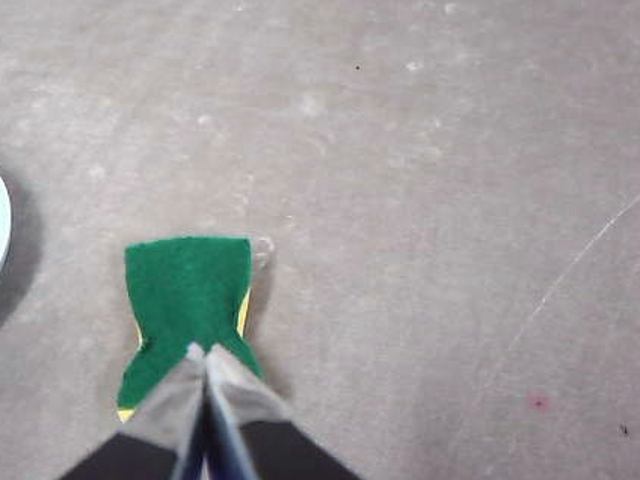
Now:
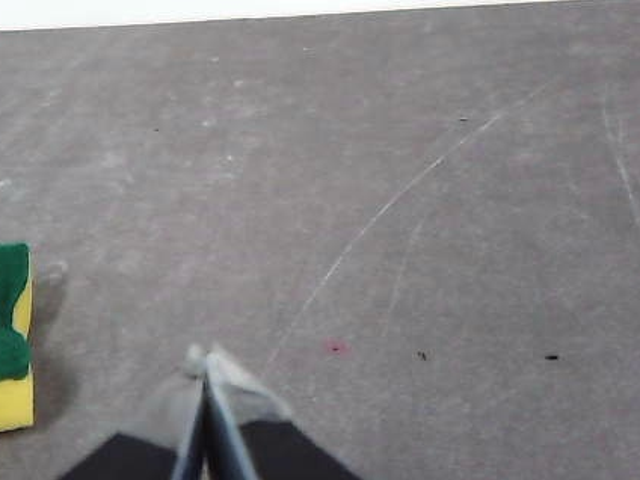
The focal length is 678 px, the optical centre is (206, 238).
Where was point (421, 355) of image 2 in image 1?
[623, 429]
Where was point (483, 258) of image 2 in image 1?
out of view
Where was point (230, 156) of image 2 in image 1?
[437, 121]
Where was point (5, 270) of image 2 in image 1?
[231, 269]
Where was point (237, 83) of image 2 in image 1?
[448, 9]
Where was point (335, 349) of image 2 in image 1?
[539, 404]
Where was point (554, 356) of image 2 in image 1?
out of view
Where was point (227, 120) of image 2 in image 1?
[435, 65]
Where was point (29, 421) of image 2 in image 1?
hidden
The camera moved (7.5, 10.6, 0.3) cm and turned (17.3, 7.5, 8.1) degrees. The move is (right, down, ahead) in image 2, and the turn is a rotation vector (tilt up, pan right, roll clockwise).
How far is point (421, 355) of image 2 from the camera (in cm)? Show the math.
In image 1: (623, 429)
Lens distortion: small
Corrected for the turn = (623, 429) rotated by (-17.3, -7.5, -8.1) degrees = (589, 590)
Shift in y = 590 − 355 = 235 px
Pixels from centre = 590 − 238 = 352 px
Depth = (focal length × move down − pixels from centre × move ahead) ÷ shift = (678 × 10.6 − 352 × 0.3) ÷ 235 = (7186.8 − 105.6) ÷ 235 = 7081.2 ÷ 235 = 30.1 cm
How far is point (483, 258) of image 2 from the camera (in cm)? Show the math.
In image 1: out of view, so can't triangulate
Estimated depth ≈ 35.4 cm
